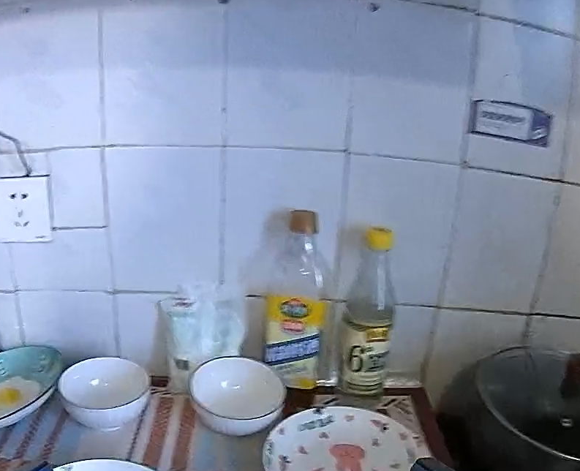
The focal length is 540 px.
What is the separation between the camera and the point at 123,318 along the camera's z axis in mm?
734

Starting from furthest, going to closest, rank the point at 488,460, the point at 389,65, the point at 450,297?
the point at 450,297 > the point at 389,65 > the point at 488,460

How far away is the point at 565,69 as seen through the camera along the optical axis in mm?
641

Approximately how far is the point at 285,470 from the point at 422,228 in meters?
0.354

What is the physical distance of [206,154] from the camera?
2.185ft

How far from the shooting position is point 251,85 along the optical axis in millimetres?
642

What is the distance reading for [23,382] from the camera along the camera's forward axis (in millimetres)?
676

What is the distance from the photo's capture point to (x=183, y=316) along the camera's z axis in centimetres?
71.4

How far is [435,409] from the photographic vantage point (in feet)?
2.614

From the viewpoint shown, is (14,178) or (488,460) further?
(14,178)

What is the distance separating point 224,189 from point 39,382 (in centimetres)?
36.3

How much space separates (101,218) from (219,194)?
15.8 centimetres

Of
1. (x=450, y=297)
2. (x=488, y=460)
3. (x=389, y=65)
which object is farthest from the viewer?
(x=450, y=297)

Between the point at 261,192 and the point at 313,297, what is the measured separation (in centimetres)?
14.6

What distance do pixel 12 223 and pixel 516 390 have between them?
0.689 meters

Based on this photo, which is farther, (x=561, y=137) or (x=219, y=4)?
(x=561, y=137)

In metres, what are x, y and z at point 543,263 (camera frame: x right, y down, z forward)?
(0.365, 0.026, 0.728)

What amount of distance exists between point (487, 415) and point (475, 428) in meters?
0.032

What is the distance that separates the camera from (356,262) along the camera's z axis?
0.720 meters

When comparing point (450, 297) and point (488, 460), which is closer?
point (488, 460)

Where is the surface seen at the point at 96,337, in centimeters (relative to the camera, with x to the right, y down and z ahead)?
(-28.0, 14.3, 74.4)

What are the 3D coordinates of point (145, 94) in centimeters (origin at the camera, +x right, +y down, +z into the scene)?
(-17.1, -17.7, 63.8)

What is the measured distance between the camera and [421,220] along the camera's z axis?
704 mm
